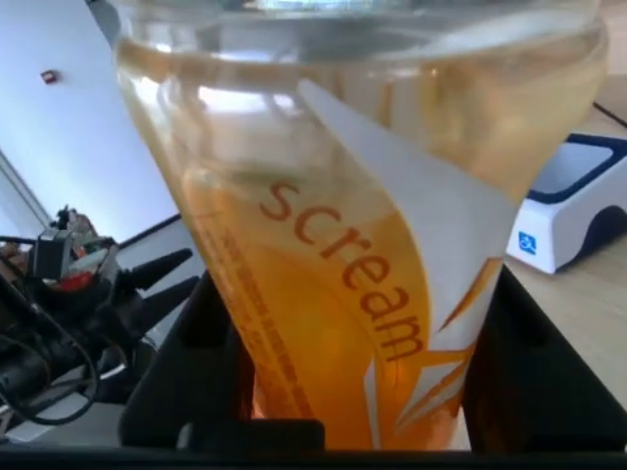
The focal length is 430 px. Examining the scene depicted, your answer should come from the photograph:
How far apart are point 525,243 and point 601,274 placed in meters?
0.057

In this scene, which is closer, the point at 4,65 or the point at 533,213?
the point at 533,213

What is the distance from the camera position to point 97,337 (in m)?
0.419

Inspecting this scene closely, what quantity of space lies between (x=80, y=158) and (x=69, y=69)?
21.26 inches

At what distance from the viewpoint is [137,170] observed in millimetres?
2911

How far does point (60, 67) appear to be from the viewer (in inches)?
101.76

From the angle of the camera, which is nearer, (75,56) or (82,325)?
(82,325)

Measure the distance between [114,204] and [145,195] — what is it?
211 mm

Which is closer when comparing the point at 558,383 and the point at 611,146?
the point at 558,383

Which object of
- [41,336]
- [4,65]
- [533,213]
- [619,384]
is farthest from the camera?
[4,65]

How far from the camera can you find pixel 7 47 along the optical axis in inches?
97.03

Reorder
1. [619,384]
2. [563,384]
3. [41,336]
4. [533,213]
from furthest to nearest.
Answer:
[41,336] → [533,213] → [619,384] → [563,384]

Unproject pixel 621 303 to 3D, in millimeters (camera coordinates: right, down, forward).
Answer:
(210, 47, 289)

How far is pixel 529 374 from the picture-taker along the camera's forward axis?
73 mm

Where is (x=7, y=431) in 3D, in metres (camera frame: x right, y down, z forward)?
(-0.278, 0.178, 0.388)

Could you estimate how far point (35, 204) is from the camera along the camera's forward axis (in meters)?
2.706

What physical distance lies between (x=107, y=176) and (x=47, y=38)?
865 millimetres

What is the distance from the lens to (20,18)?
2446 millimetres

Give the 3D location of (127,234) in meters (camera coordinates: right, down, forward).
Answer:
(-1.312, -0.001, 3.021)

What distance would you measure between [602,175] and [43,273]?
47.0cm

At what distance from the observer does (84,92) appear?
266.9cm

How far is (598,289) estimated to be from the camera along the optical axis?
308 mm

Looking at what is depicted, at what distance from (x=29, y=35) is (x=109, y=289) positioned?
2.776 m
